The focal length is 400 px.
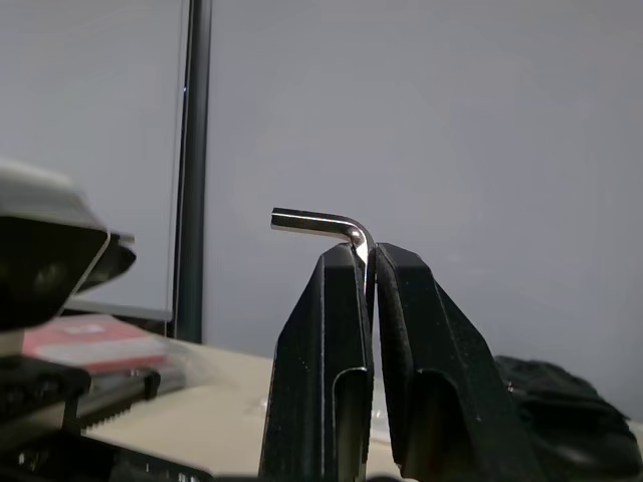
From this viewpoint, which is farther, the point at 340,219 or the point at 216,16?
the point at 216,16

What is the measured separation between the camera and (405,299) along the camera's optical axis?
0.07 m

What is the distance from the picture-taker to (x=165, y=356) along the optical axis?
0.51 m

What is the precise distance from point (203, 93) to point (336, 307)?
86.9 centimetres

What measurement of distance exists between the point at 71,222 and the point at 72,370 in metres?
0.05

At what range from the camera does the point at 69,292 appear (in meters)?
0.12

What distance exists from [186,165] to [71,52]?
0.35 meters

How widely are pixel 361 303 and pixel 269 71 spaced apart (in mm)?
819

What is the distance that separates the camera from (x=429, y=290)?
0.231 ft

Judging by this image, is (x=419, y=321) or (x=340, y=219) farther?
(x=340, y=219)

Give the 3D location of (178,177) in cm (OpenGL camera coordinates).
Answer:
(-29.7, 13.3, -85.3)

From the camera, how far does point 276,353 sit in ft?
0.21

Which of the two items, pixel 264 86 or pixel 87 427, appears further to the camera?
pixel 264 86

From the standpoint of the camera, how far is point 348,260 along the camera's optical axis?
81 mm

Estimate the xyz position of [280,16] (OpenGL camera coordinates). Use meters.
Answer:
(-0.072, 0.443, -0.788)

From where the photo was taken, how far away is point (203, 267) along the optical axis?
0.87m

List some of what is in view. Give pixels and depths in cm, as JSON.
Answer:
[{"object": "loose hex key", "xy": [312, 224], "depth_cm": 10.2}]

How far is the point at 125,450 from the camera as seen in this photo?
0.375 ft
